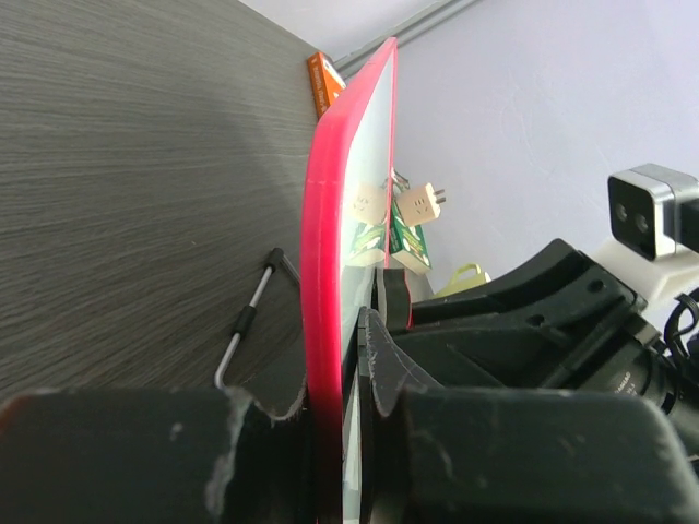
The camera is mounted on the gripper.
quick q: point (x=66, y=143) farther from cam than point (x=230, y=186)?
no
what's the real distance point (x=66, y=143) to point (x=36, y=228)
Measure in inches. No need to be exact.
roughly 2 in
Camera distance of point (x=55, y=166)? Measure in inches. No need to be exact.
Its depth is about 8 in.
Judging from the image, how far is point (x=55, y=166) from point (x=155, y=100)? Measure in inches. No need to be exact.
The distance is about 4 in.
Distance of point (x=155, y=100) from the lens? Measure in inches. No need to be exact.
It's 12 in away.
How far away does point (x=276, y=341) sit from the point where this was shot? Measure in inches. No need to be exact.
13 in or so.
